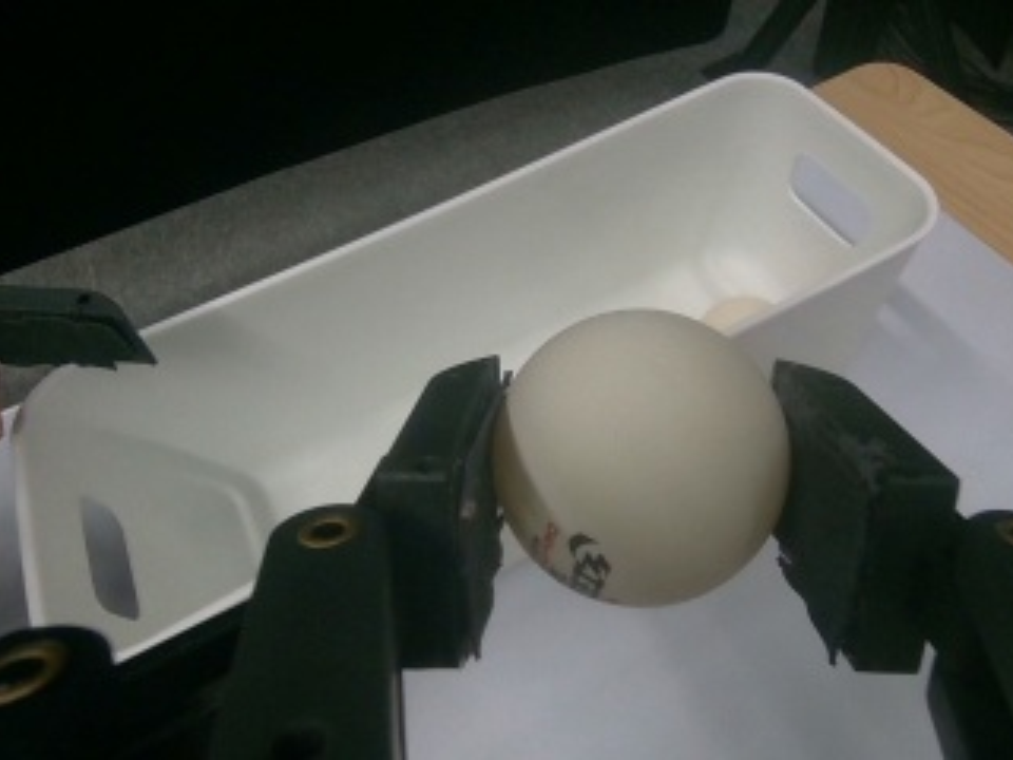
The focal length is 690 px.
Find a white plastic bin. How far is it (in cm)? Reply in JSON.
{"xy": [732, 197], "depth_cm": 29.7}
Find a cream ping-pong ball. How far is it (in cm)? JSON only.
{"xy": [656, 501], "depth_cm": 8.1}
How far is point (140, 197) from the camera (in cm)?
116.9
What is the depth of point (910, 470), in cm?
7.1
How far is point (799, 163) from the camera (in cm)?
27.3
